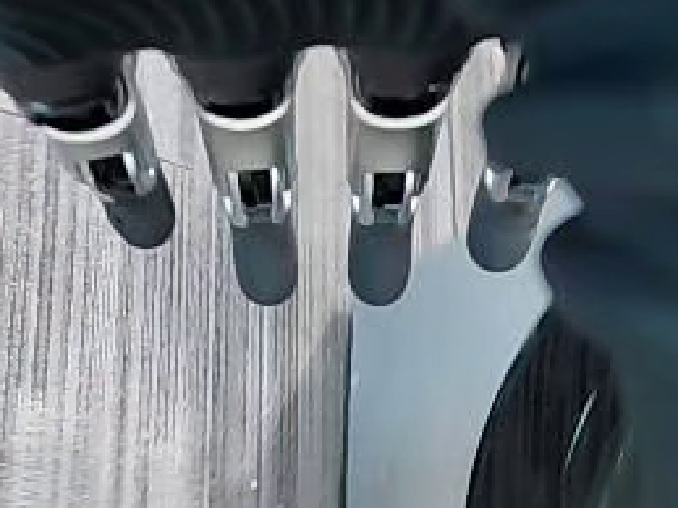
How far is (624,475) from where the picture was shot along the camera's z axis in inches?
16.73

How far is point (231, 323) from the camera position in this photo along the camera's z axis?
671 mm

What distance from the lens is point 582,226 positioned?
0.232 ft

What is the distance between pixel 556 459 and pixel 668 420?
1.370ft

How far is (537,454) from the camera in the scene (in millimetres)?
472

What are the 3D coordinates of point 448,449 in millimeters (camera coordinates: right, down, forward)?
(79, 138, 568)

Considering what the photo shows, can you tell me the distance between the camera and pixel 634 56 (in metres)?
0.059

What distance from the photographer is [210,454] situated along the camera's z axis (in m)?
0.629

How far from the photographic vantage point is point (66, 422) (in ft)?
1.907

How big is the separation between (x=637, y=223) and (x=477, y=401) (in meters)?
0.503

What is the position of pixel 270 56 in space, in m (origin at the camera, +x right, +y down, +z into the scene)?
(-0.008, -0.021, 0.098)

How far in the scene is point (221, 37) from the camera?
8.5 centimetres

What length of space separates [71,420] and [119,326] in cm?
8.0

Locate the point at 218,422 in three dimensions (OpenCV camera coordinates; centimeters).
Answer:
(-9.6, 13.4, 63.9)

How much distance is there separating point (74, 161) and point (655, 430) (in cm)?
10.4

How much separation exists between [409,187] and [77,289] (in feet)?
1.628

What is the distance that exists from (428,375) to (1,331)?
30.9 cm

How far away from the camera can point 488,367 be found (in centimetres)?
55.4
